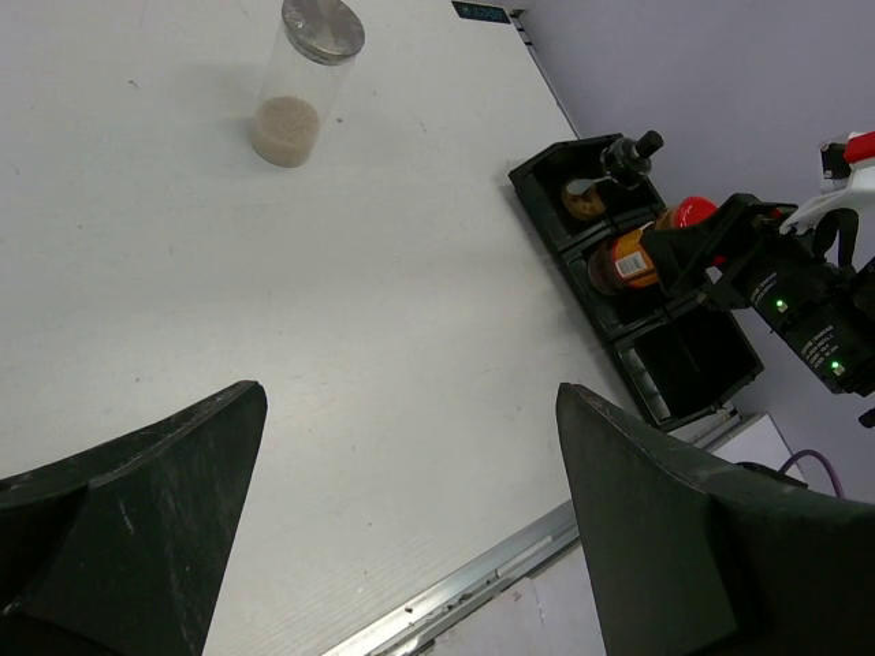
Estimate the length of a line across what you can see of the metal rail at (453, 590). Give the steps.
Physical size ~ 3.7 cm
Edges: (445, 577), (469, 614)
Size in pixels = sqrt((469 - 445)**2 + (614 - 577)**2) = 44 px
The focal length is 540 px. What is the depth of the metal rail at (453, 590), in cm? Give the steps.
Distance from the camera = focal length * physical size / size in pixels = 540 * 3.7 / 44 = 45.4 cm
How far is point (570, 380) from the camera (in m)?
0.62
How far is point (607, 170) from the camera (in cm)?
65.9
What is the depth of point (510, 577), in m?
0.49
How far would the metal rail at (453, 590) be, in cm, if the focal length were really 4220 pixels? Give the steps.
Distance from the camera = focal length * physical size / size in pixels = 4220 * 3.7 / 44 = 354.9 cm
